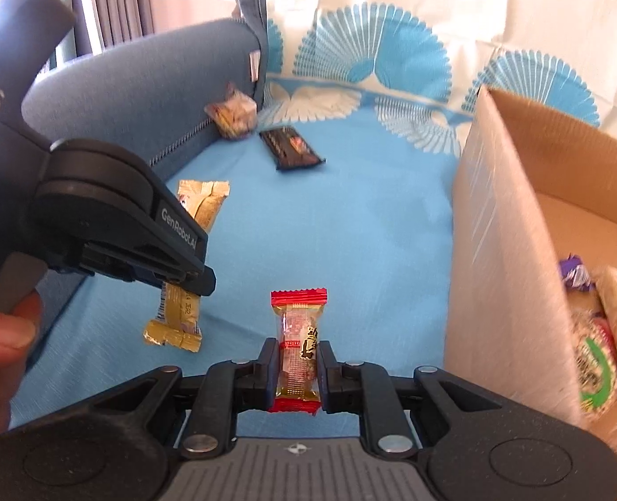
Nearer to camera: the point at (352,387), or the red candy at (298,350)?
point at (352,387)
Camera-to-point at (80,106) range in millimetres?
232
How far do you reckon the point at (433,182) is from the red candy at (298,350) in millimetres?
301
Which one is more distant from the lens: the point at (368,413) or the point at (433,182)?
point at (433,182)
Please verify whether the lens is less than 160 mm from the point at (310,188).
No
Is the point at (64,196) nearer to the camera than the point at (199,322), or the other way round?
point at (64,196)
